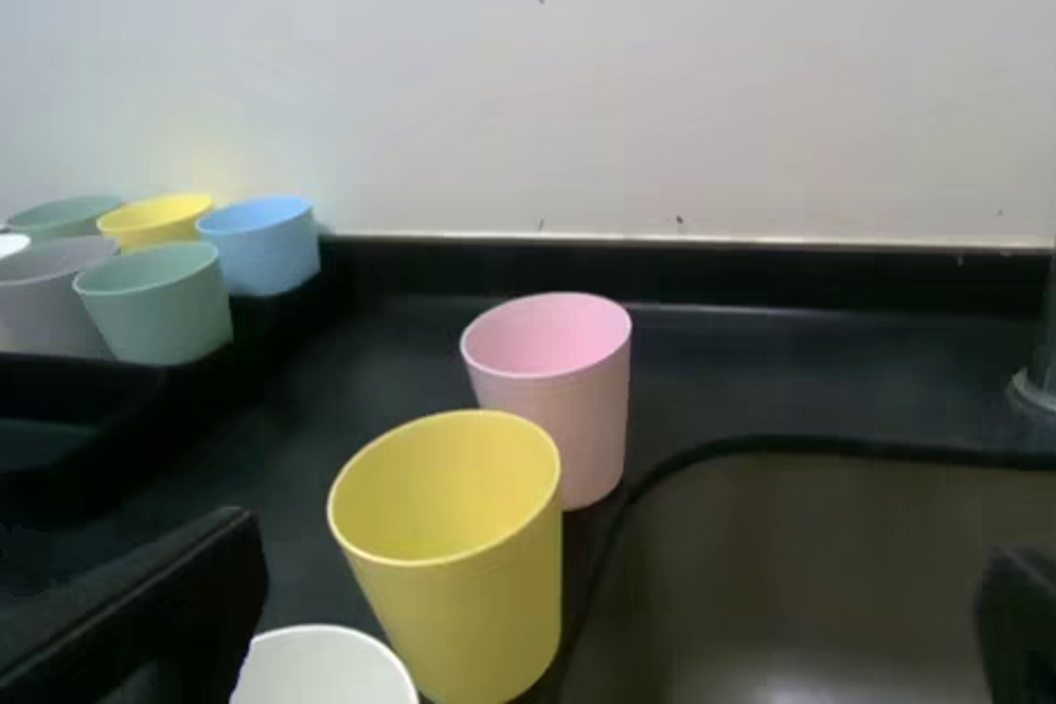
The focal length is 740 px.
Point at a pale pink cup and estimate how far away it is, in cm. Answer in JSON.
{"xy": [545, 344], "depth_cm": 35.3}
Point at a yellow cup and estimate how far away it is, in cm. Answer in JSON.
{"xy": [447, 514], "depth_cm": 27.7}
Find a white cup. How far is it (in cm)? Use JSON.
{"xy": [312, 662], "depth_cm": 26.1}
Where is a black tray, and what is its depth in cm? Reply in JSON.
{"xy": [36, 431], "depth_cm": 43.9}
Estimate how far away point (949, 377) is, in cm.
41.0
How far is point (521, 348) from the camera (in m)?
0.350
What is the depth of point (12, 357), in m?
0.432
